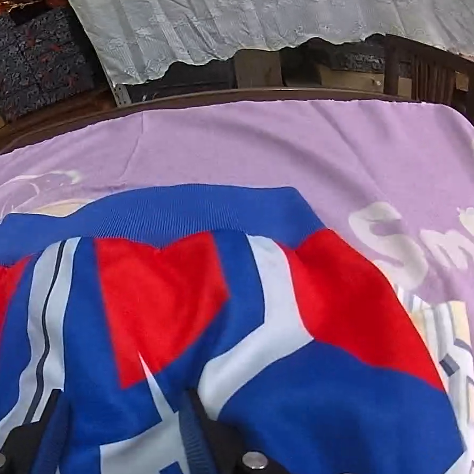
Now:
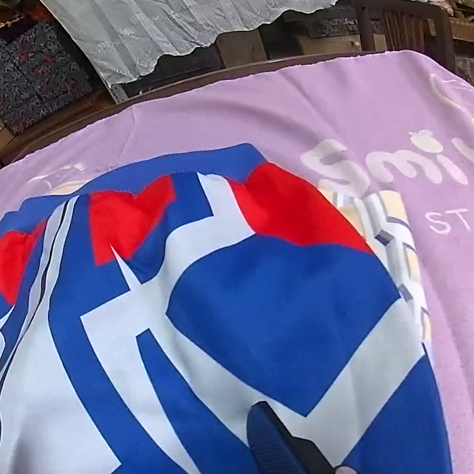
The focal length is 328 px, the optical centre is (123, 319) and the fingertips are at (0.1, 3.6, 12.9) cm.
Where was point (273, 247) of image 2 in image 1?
[338, 365]
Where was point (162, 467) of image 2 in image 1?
out of view
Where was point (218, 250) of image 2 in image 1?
[274, 364]
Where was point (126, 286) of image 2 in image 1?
[156, 414]
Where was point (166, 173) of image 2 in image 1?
[202, 225]
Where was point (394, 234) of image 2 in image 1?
[460, 364]
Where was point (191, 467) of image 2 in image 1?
out of view
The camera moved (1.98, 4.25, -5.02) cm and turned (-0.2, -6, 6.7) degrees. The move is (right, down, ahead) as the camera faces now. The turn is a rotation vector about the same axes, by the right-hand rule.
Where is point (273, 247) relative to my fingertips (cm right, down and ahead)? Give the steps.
In image 1: (338, 365)
Lens distortion: too large to triangulate
Depth ≈ 13.6 cm
Right of the camera ≈ 6.9 cm
Down from the camera ≈ -3.3 cm
Offset = (right, down, depth) - fingertips = (6.9, -3.3, 13.6) - (0.1, 3.6, 12.9) = (6.8, -6.9, 0.7) cm
Between the fingers? no
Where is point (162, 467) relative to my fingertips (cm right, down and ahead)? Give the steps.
In image 1: out of view, so can't triangulate
Depth ≈ 11.5 cm
Right of the camera ≈ 1.5 cm
Down from the camera ≈ 5.6 cm
Offset = (right, down, depth) - fingertips = (1.5, 5.6, 11.5) - (0.1, 3.6, 12.9) = (1.4, 2.0, -1.4) cm
Between the fingers? maybe
